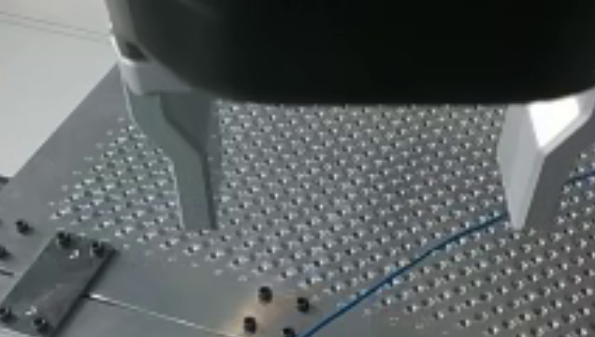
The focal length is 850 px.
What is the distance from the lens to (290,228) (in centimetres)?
69.4

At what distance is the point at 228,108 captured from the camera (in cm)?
81.5

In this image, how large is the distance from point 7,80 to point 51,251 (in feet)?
4.58

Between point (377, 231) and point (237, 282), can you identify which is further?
point (377, 231)

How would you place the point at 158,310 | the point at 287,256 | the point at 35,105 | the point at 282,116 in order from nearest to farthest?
1. the point at 158,310
2. the point at 287,256
3. the point at 282,116
4. the point at 35,105

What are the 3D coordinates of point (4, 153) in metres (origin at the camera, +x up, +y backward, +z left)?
(0.032, -1.772, 0.607)

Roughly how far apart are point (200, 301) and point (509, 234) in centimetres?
25.3

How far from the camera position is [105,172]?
0.74 meters

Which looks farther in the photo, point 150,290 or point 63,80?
point 63,80

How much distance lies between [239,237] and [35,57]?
1.49m

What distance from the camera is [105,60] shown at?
6.610 feet

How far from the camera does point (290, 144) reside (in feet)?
2.54

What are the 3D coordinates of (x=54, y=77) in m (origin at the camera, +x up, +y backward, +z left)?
(0.210, -1.969, 0.558)

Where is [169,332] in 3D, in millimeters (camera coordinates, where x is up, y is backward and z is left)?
(-119, -615, 92)

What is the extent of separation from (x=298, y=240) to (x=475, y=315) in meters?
0.15

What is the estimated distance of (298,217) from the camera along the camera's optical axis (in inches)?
27.68

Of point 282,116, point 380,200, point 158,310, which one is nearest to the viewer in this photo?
point 158,310

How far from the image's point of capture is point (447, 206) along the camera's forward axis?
2.343ft

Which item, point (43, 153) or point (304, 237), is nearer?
point (304, 237)

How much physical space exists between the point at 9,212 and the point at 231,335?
0.23 m

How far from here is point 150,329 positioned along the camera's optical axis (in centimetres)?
61.6

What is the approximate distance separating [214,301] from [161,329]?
1.77 inches

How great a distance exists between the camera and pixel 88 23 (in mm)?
2054
